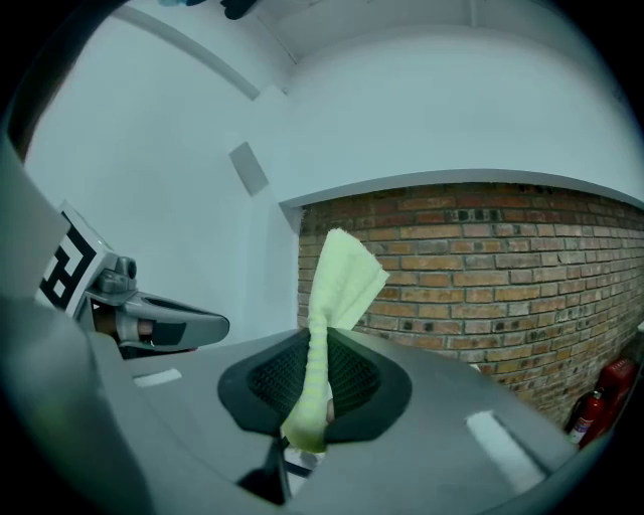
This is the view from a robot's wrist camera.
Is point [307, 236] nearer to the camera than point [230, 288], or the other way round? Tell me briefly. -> Between point [230, 288] and point [307, 236], the one that comes first in depth is point [230, 288].
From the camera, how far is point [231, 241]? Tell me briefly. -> From the lens, point [231, 241] is about 60.6 cm away.
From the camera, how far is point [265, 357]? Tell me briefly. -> From the lens, point [265, 357] is about 6.2 cm away.
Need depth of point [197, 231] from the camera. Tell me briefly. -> Point [197, 231] sits 48.4 cm from the camera.
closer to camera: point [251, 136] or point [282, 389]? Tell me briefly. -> Of point [251, 136] and point [282, 389], nearest the camera position is point [282, 389].
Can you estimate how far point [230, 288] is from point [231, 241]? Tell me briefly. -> Measured in 3D, the distance from point [231, 241] to point [230, 288] is 20.1 cm.
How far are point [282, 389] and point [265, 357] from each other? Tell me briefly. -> As the crow flies, point [282, 389] to point [265, 357] is 2.6 cm.
